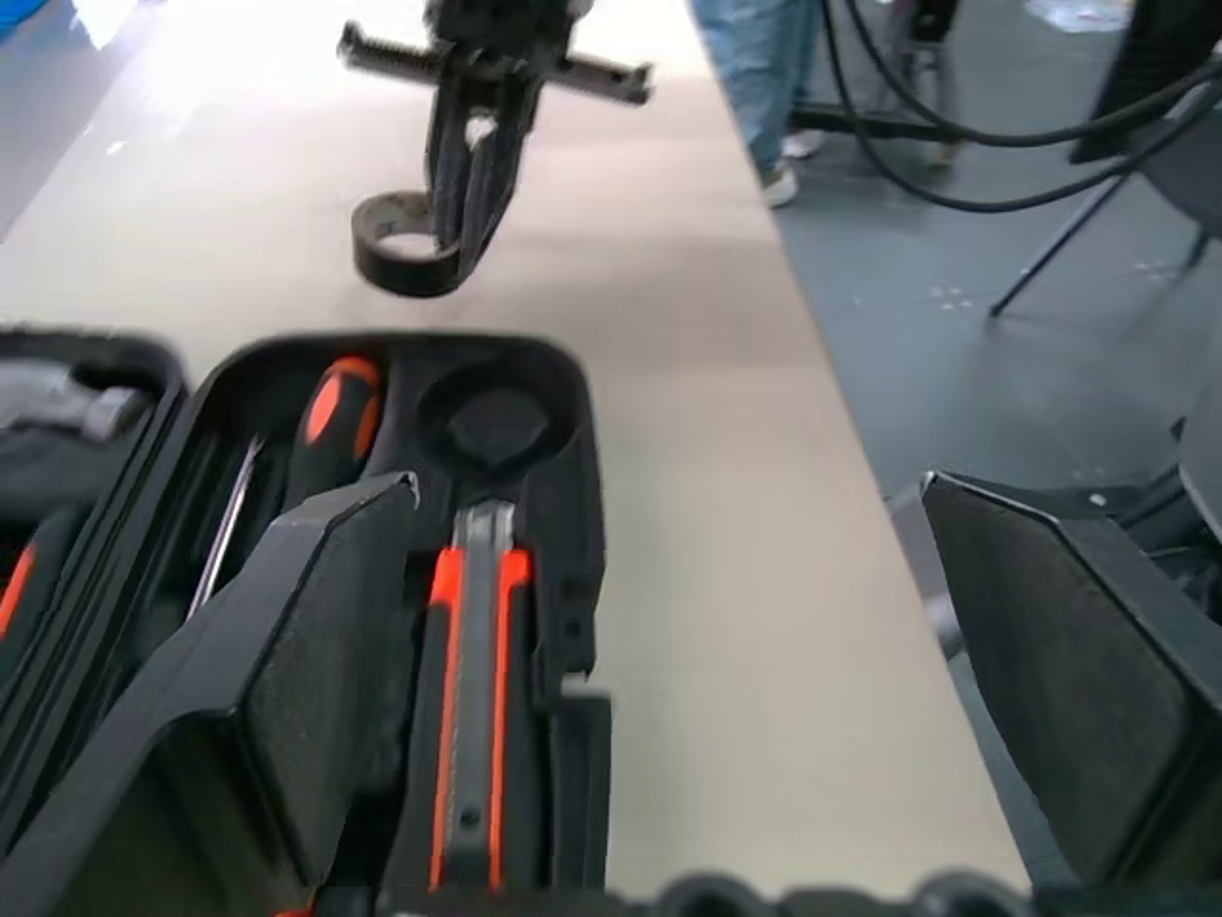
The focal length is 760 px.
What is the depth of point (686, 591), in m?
0.245
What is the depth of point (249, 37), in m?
0.526
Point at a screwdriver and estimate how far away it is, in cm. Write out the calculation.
Pixel: (340, 415)
Endpoints: (299, 425), (368, 448)
Size in pixels = sqrt((368 - 299)^2 + (448 - 425)^2) = 73 px
Physical size ≈ 2.5 cm
Depth = focal length * physical size / size in pixels = 760 * 2.5 / 73 = 26.0 cm
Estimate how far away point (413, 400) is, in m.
0.264
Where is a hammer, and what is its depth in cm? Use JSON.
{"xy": [41, 392], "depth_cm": 26.9}
